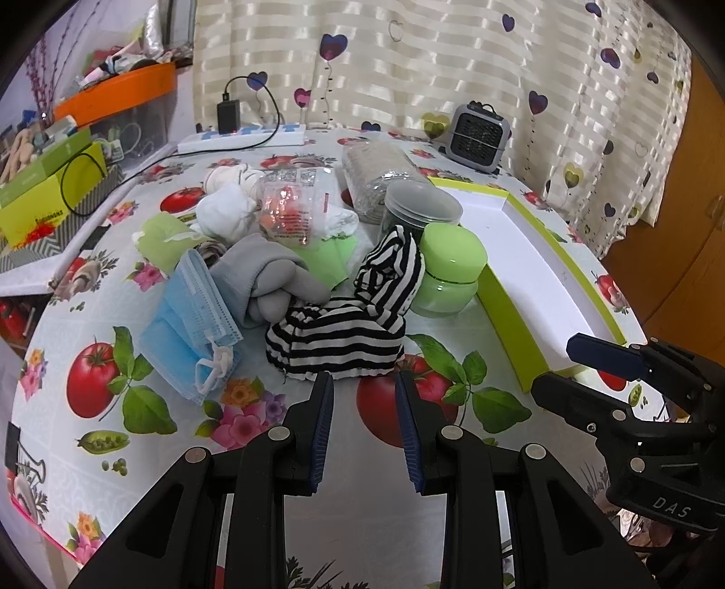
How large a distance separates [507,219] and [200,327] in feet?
1.33

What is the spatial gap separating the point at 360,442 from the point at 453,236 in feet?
0.50

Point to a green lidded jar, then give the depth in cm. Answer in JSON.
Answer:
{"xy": [447, 277], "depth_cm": 18.4}

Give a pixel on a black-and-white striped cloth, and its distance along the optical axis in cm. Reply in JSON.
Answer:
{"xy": [344, 327], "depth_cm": 16.5}

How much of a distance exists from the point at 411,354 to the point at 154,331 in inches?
7.13

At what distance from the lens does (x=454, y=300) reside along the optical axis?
200 mm

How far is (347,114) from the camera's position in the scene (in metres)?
0.52

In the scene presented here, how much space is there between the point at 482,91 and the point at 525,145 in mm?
185

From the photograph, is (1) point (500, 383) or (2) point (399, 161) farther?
(2) point (399, 161)

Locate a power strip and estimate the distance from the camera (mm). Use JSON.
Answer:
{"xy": [244, 133], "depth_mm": 414}

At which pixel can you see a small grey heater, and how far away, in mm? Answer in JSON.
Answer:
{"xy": [475, 136], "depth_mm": 449}

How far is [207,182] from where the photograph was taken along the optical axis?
26.0 cm

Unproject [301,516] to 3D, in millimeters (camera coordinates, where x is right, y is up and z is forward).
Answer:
(-33, -112, 116)

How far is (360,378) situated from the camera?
177mm

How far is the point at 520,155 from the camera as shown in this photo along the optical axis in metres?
0.58

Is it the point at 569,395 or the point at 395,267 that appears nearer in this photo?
the point at 569,395

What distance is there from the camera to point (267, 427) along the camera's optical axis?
14.7cm

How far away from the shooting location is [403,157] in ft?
0.92

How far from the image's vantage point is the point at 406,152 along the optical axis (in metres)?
0.50

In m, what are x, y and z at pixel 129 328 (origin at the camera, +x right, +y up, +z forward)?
(-0.188, -0.016, 0.168)

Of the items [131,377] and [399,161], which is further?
[399,161]

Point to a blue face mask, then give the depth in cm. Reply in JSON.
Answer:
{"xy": [191, 313], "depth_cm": 13.6}

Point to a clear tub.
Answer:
(420, 210)
